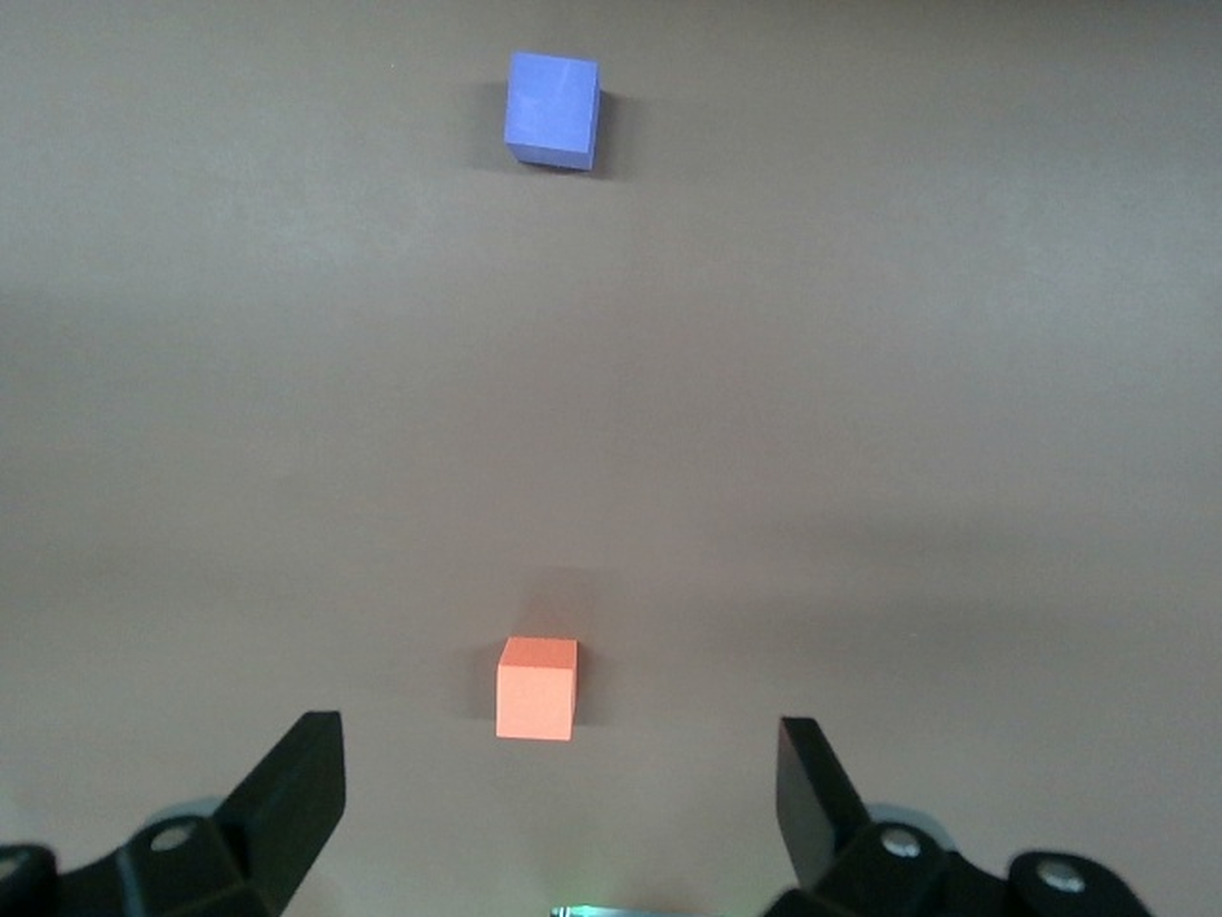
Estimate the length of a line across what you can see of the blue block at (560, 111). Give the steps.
True size ~ 6.0 cm
Edges: (508, 107), (595, 114)
Size in pixels = sqrt((595 - 508)**2 + (114 - 107)**2) = 87 px
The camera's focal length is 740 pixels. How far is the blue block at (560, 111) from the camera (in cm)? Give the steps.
Distance = focal length * true size / size in pixels = 740 * 6.0 / 87 = 51.0 cm
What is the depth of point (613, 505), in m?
0.62
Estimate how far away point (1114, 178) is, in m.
0.57
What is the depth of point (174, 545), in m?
0.63
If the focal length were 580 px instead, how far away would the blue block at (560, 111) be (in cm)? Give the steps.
Distance = focal length * true size / size in pixels = 580 * 6.0 / 87 = 40.0 cm
